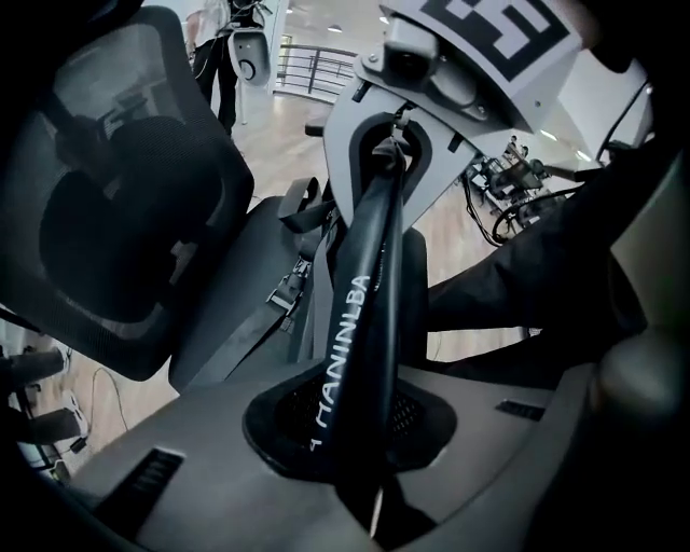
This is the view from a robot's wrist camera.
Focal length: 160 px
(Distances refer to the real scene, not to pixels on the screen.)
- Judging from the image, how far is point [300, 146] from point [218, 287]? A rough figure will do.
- 160 cm.
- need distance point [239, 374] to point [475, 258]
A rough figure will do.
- 172 cm.
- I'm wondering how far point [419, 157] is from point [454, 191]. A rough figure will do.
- 220 cm.
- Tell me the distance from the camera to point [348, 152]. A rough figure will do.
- 10 cm.
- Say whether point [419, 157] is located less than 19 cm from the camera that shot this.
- Yes.
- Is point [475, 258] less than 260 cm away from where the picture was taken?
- Yes.
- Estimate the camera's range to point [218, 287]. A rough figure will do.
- 27 cm.
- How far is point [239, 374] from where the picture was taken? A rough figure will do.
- 22 cm.
